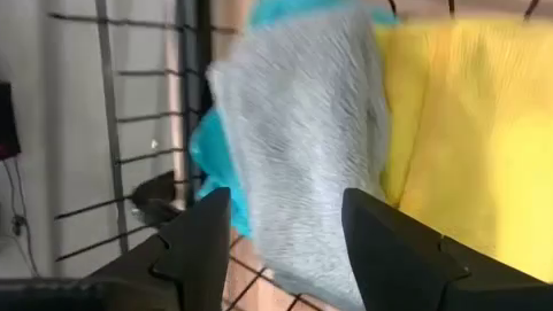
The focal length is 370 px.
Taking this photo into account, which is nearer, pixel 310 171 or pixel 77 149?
pixel 310 171

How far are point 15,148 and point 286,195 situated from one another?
8.157 ft

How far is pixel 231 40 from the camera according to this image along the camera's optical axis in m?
0.24

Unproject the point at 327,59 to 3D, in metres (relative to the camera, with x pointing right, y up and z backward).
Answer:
(0.021, 0.041, -0.157)

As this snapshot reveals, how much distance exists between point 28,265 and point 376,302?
275.7cm

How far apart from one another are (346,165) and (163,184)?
156 mm

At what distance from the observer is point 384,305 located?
8.2 centimetres

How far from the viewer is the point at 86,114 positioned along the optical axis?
1.59 metres

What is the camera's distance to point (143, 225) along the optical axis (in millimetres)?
281

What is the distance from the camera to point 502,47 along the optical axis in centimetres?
15.2

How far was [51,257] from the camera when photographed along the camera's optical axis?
2.09 meters

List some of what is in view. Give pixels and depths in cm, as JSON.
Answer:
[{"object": "yellow towel", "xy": [497, 139], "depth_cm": 16.3}, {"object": "grey towel", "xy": [308, 150], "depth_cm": 16.9}, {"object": "turquoise towel", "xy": [222, 162], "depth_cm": 22.6}]

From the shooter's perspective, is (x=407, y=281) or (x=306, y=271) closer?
(x=407, y=281)

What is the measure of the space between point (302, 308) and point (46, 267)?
2383mm

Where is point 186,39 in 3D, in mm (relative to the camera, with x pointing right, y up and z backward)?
(-58, 74, -234)

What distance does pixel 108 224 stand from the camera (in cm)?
170.3

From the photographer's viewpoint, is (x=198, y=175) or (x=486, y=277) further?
(x=198, y=175)

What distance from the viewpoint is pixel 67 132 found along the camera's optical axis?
5.585 feet
